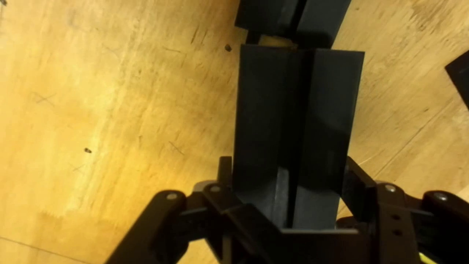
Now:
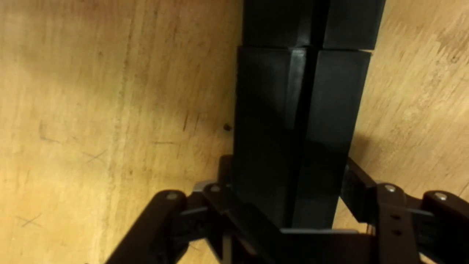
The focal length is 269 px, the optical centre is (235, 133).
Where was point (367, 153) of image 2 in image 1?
hidden
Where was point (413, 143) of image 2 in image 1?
[375, 95]
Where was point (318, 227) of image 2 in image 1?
moved
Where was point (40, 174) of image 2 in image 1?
[61, 57]
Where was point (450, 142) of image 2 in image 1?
[404, 100]
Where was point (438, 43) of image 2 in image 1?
[412, 10]
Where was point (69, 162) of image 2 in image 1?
[88, 52]
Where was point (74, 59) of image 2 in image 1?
out of view
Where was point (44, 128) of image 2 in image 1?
[73, 16]
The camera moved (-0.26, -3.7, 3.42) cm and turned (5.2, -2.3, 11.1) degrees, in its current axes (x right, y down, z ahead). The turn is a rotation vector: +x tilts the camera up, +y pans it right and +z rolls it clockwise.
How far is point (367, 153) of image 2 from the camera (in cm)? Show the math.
In image 1: hidden, so can't triangulate
Estimated depth: about 16.7 cm
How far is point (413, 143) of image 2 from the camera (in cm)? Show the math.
In image 1: (375, 95)
Lens distortion: small
With the camera's turn undone = (375, 95) rotated by (-5.2, 2.3, -11.1) degrees = (379, 92)
Disparity in y = 92 - 143 = -51 px
Pixels from centre = 92 - 133 = -41 px
Depth = (focal length * move down - pixels from centre * move ahead) / disparity = (269 * (-3.7) - (-41) * 3.42) / (-51) = (-995.3 - (-140.22)) / (-51) = -855.08 / (-51) = 16.8 cm
